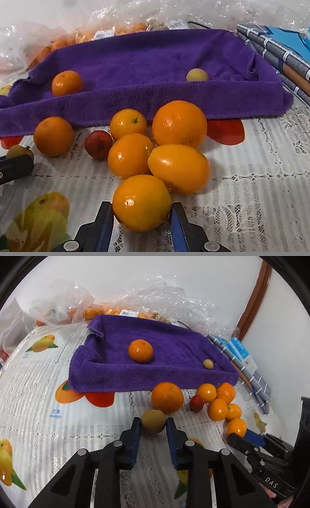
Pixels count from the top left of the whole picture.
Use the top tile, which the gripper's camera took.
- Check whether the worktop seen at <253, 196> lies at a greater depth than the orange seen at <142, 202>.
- Yes
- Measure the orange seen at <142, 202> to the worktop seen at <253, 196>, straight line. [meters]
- They're about 0.083 m apart.
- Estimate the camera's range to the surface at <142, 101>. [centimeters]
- About 18.4 cm.
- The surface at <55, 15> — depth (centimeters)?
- The surface at <55, 15> sits about 45.8 cm away.
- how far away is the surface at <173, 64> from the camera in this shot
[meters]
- Depth: 0.286 m.
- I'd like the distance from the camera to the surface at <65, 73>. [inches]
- Roughly 9.4 in from the viewpoint.
